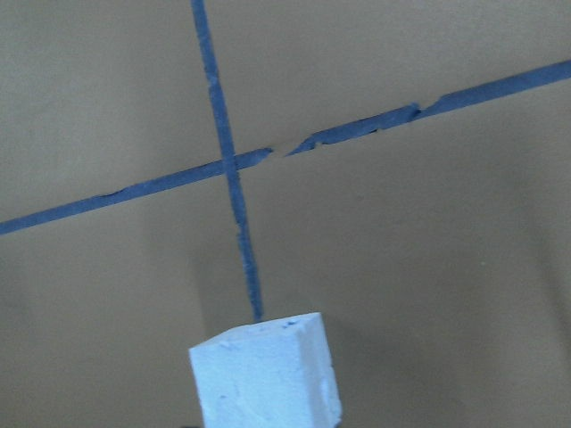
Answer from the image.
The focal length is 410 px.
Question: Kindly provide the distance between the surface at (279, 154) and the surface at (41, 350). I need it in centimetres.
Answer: I get 24.5 cm.

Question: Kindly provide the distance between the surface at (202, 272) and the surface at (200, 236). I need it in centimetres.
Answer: I get 2.5 cm.

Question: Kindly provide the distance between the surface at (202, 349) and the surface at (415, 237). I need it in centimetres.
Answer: I get 13.5 cm.

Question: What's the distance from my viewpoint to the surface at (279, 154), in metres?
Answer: The camera is 0.272 m from the surface at (279, 154).

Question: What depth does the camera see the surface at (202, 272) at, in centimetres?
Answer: The depth is 28.5 cm.

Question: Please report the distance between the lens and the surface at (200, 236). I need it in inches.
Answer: Close to 11.3 in.

